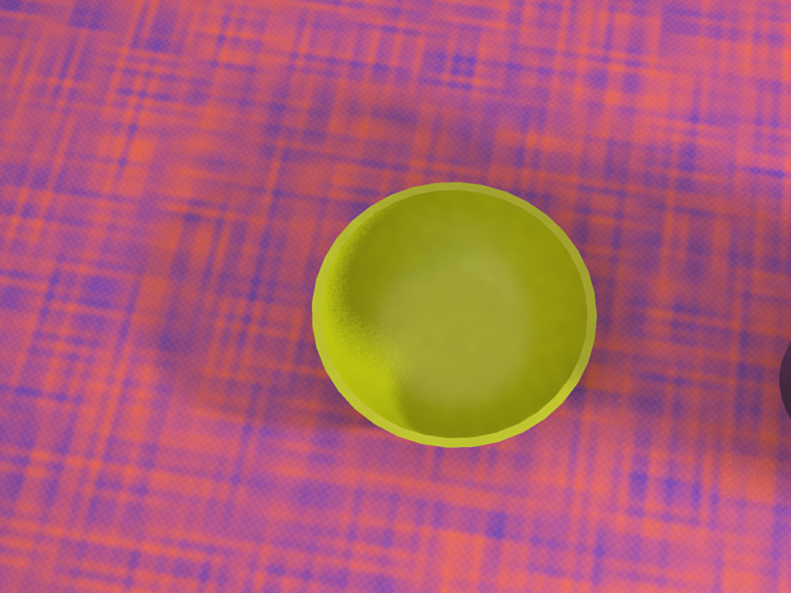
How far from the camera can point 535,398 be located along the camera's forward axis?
1.260 feet

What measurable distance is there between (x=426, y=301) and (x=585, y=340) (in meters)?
0.06

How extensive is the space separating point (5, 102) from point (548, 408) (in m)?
0.24

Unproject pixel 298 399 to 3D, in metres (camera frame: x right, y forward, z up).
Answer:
(-0.034, 0.402, -0.036)

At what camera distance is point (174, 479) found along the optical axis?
39.2cm

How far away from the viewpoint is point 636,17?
459 millimetres

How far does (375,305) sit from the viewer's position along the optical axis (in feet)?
1.34

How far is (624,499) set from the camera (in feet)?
1.27

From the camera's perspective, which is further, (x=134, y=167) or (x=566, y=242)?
(x=134, y=167)

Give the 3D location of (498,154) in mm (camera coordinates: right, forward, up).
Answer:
(39, 437, 53)

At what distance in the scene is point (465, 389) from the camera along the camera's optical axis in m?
0.40

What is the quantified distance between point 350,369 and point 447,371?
3.6 cm

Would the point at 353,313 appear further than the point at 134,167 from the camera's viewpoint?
No

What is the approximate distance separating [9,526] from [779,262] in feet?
0.93

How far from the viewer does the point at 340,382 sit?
372 millimetres

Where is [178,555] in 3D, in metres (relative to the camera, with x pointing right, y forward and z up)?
(-0.071, 0.383, -0.085)

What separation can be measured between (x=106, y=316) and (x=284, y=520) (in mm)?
98

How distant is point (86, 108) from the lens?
44.6 cm

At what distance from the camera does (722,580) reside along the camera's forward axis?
378mm

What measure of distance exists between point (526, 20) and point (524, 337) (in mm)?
135
